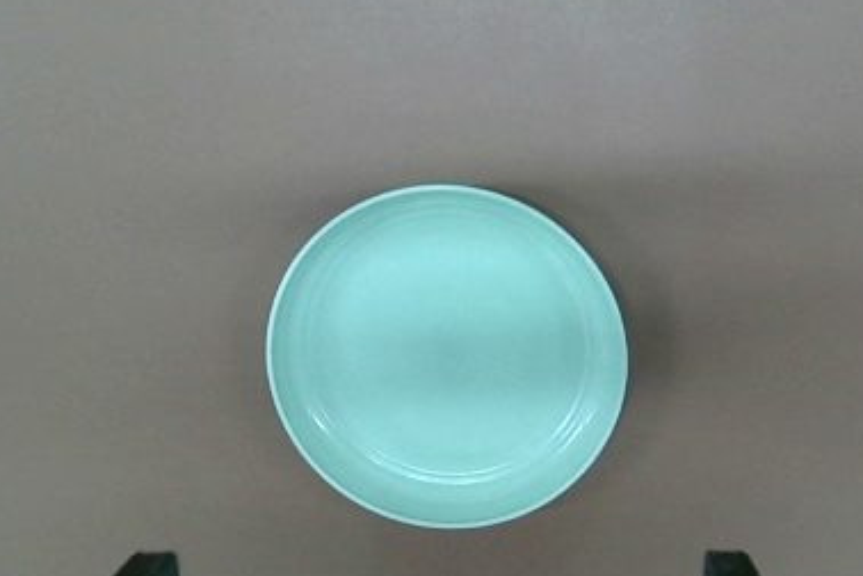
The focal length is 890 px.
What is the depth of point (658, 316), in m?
0.499
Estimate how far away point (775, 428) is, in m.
0.508
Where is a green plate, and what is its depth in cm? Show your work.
Pixel: (444, 341)
Opposite edges: (268, 356), (626, 356)
Apparent size = 626 - 268 = 358 px
Real size ~ 19.8 cm
Depth = focal length * real size / apparent size = 890 * 19.8 / 358 = 49.2 cm
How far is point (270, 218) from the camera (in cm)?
50.1
